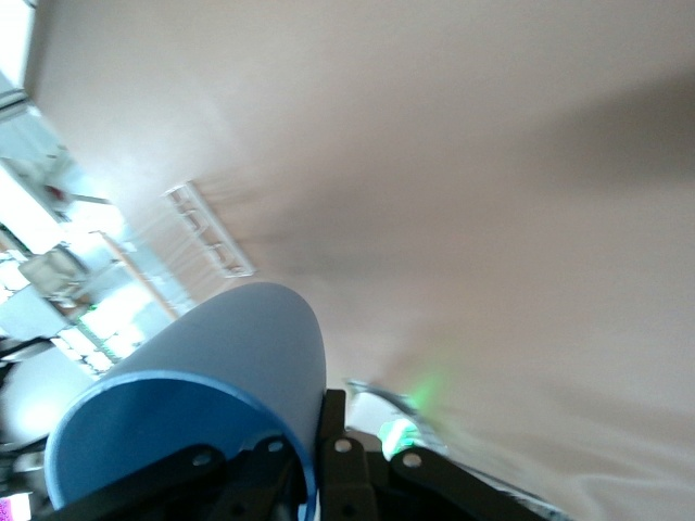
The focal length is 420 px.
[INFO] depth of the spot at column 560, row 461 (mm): 669
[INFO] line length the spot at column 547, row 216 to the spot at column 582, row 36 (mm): 161
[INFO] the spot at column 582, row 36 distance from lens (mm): 293
